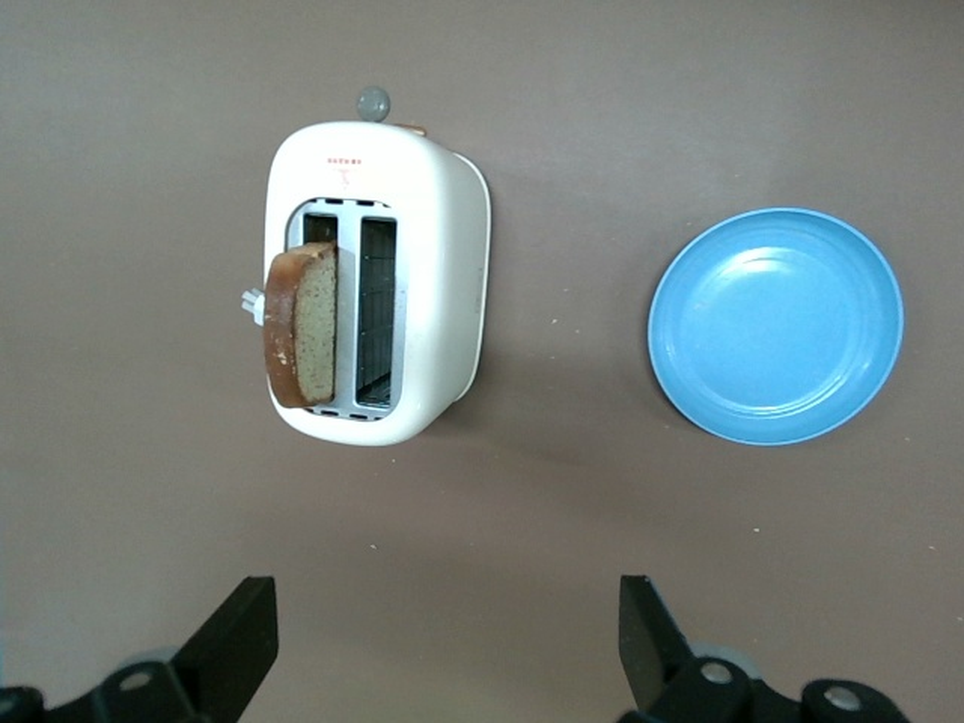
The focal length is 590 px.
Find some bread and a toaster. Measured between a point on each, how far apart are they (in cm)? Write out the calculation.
Bread: pixel (303, 274), depth ≈ 35.0 cm
Toaster: pixel (393, 207), depth ≈ 37.7 cm
Difference in the image plane ≈ 6.9 cm
Depth difference = 37.7 − 35.0 = 2.7 cm
Total distance = √(difference in the image plane² + depth difference²) = √(6.9² + 2.7²) = 7.4 cm
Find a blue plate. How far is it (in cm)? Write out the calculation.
Pixel: (777, 309)
Opposite edges: (649, 326), (901, 326)
Size in pixels = 901 − 649 = 252 px
True size ≈ 19.5 cm
Distance from the camera = focal length × true size ÷ size in pixels = 590 × 19.5 ÷ 252 = 45.7 cm
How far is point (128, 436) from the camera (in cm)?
64.1
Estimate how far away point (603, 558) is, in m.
0.569
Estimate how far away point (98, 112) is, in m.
0.572
